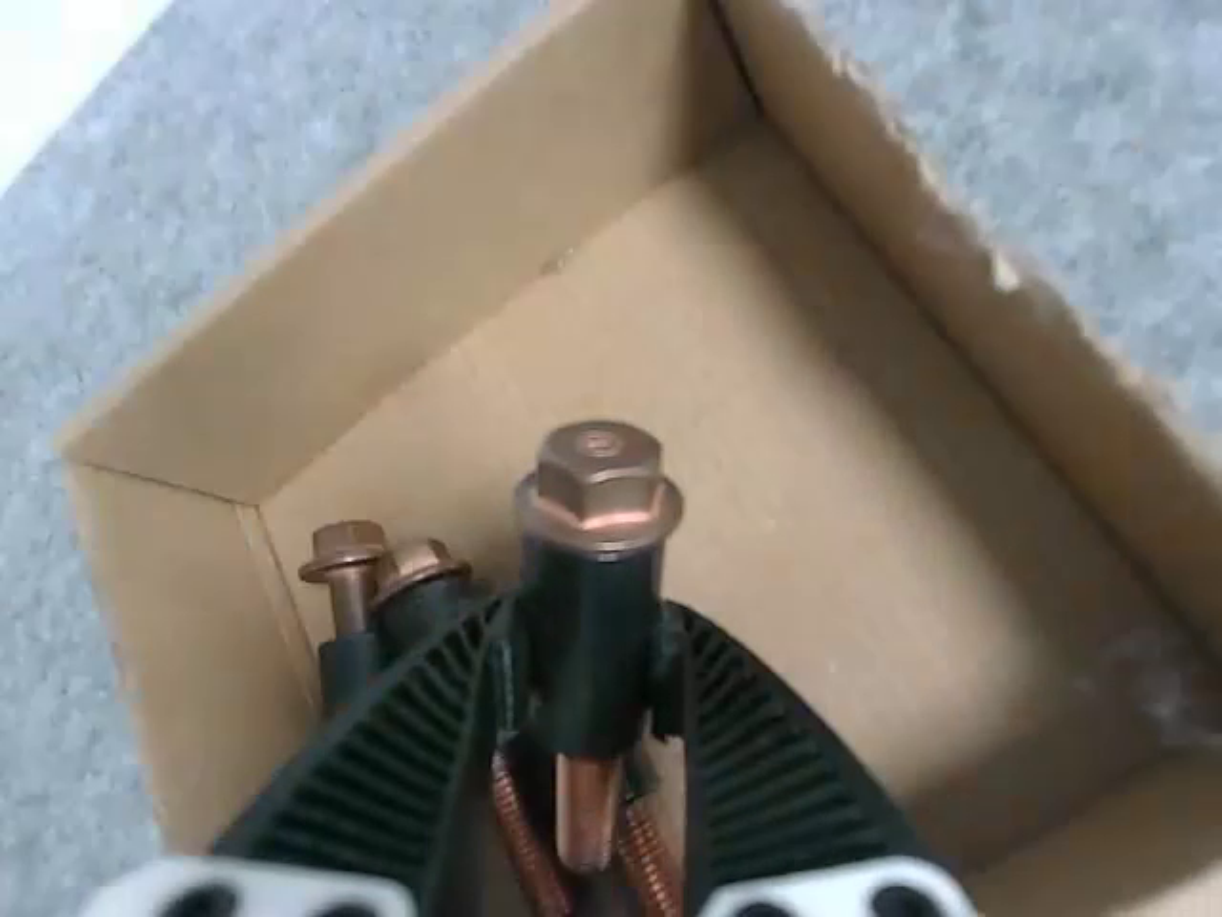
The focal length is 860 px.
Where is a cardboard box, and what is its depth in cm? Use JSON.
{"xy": [669, 224], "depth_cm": 19.0}
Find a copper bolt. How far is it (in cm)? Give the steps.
Pixel: (350, 545)
Opposite edges: (304, 565), (374, 583)
Apparent span = √((374 − 304)² + (583 − 565)²) = 72 px
Physical span ≈ 1.4 cm
Depth = focal length × physical span ÷ apparent span = 860 × 1.4 ÷ 72 = 16.7 cm
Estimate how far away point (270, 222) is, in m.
0.24
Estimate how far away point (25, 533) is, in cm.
24.7
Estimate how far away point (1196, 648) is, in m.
0.14
